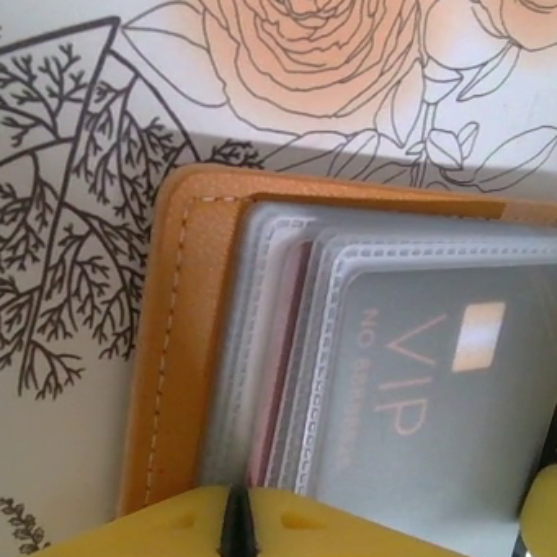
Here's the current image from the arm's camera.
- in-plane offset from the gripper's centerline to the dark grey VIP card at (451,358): 3.2 cm to the right; 1.9 cm up
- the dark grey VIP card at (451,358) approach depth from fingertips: 1.2 cm
